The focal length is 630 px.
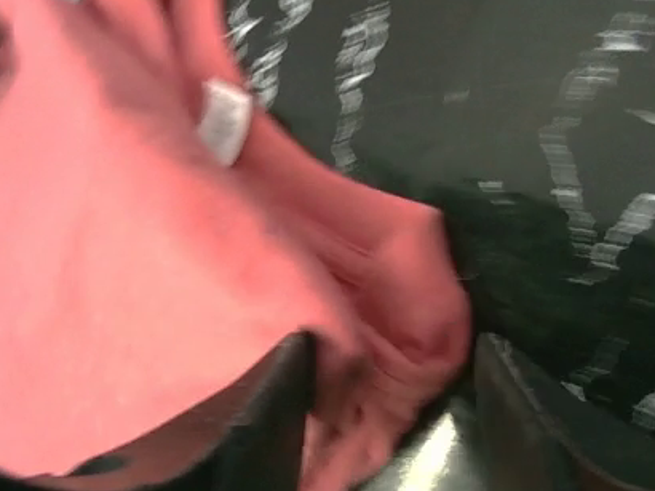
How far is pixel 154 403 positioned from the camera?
185 mm

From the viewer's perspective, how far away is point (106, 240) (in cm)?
19.5

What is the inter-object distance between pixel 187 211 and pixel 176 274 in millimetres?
17

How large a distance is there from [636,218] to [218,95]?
0.150 m

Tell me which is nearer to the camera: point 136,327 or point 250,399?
point 250,399

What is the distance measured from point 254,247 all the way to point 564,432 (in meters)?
0.101

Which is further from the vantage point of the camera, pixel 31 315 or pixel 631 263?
pixel 31 315

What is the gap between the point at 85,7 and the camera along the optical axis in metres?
0.259

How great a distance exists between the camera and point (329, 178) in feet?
0.662

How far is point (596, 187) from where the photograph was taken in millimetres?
157

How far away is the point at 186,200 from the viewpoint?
178 mm

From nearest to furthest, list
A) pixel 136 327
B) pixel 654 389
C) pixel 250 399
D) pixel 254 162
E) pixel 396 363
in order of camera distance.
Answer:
pixel 250 399 → pixel 654 389 → pixel 396 363 → pixel 136 327 → pixel 254 162

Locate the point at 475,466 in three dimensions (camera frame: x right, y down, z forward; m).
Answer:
(0.040, 0.059, 0.162)

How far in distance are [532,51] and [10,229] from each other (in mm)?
185

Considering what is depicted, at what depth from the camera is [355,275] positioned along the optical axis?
180mm

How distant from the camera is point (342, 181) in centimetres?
19.9

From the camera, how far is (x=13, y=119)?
0.237 m

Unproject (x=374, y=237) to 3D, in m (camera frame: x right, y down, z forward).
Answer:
(0.014, -0.002, 0.184)

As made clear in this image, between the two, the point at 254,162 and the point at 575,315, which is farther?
the point at 254,162

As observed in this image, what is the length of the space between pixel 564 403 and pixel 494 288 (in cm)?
7.4

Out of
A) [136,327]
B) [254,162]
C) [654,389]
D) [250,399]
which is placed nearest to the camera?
[250,399]

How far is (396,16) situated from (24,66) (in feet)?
0.441

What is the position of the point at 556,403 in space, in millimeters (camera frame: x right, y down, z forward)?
(37, 25, 96)
